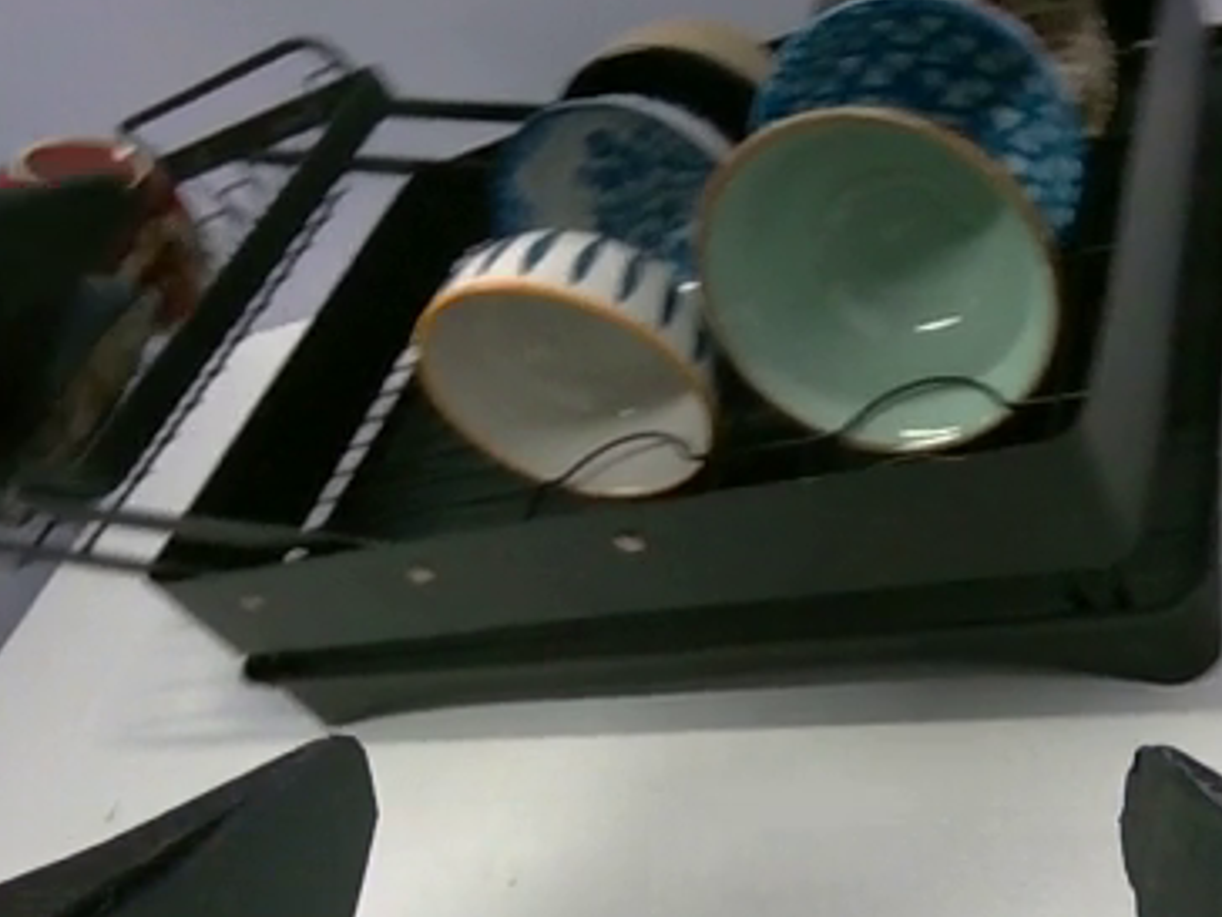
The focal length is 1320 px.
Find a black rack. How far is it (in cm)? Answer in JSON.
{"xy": [381, 569], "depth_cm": 48.4}
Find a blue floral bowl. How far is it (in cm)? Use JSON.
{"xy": [934, 55], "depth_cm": 43.2}
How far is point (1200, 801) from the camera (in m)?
0.12
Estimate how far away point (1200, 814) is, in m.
0.12
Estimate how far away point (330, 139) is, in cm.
60.4
